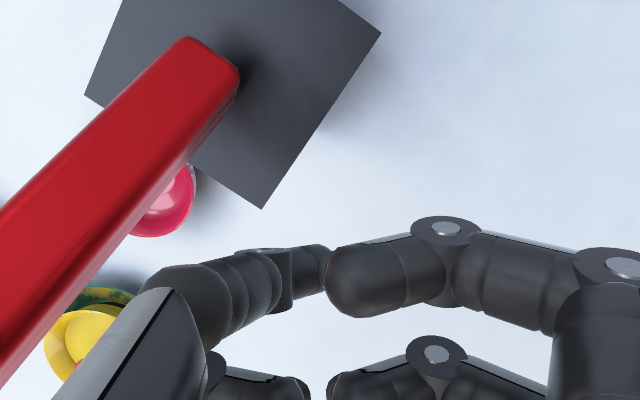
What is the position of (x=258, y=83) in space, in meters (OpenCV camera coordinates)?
(-0.025, -0.047, 0.164)

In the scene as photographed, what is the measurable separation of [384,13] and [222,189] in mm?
205

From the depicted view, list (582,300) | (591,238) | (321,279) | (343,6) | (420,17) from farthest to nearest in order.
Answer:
(591,238)
(420,17)
(343,6)
(321,279)
(582,300)

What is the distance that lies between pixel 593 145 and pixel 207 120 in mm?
327

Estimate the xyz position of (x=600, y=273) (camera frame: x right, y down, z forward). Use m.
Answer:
(0.050, 0.013, 0.072)

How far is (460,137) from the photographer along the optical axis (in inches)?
13.36

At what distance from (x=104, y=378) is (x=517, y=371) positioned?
0.463 metres

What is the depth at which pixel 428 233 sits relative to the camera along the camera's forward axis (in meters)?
0.092

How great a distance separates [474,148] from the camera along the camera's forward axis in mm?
342

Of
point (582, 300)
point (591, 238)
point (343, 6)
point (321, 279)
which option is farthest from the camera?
point (591, 238)

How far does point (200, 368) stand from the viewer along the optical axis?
0.065m

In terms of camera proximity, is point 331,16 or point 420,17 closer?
point 331,16

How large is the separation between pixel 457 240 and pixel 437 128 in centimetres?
26.8

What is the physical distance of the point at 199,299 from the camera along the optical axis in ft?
0.249

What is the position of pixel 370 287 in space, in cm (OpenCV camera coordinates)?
(1.0, 1.8, 8.2)

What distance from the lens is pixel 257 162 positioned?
0.579 ft

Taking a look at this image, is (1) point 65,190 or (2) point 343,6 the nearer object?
(1) point 65,190

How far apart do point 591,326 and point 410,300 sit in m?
0.034

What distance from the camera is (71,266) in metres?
0.103

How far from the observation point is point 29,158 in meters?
0.386

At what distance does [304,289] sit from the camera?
0.386 ft

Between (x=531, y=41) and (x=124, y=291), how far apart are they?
16.67 inches

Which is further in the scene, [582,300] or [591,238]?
[591,238]
